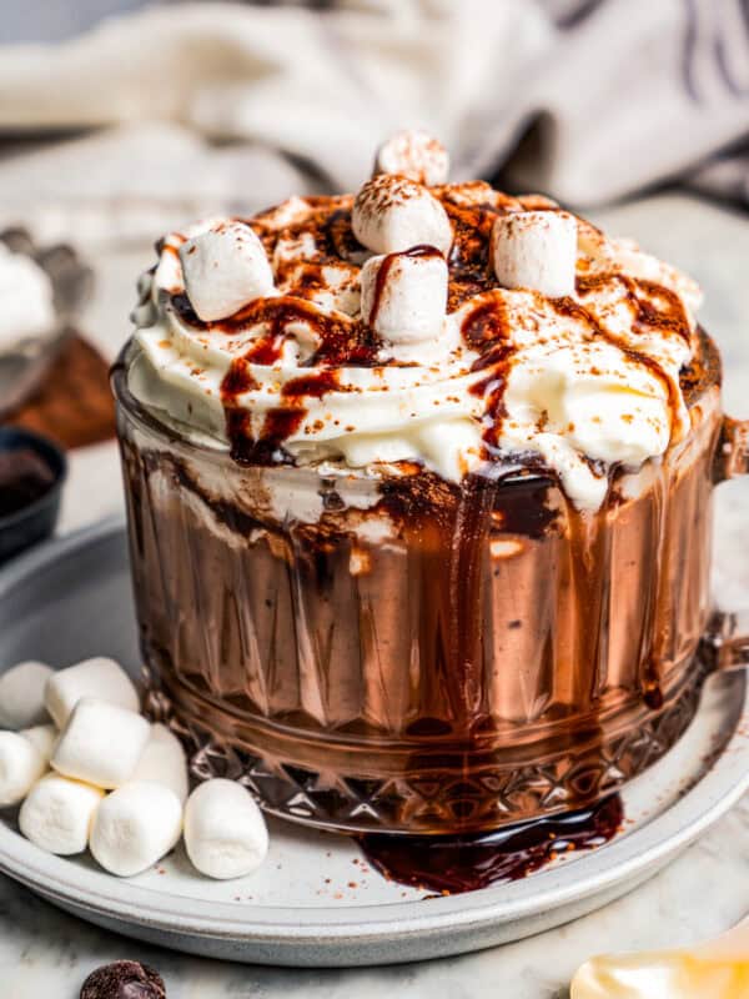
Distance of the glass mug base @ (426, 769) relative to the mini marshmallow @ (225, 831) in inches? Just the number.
1.2
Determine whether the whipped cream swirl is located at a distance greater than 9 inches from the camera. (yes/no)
Yes
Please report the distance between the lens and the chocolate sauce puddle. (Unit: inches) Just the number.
13.3
